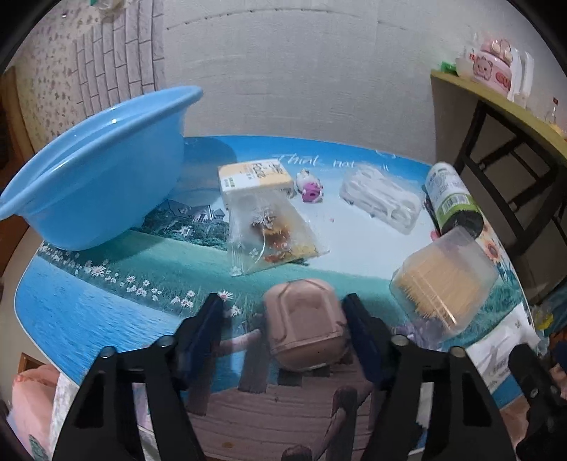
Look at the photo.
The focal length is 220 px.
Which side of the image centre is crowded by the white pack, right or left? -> Right
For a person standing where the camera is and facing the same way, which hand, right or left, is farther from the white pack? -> Left
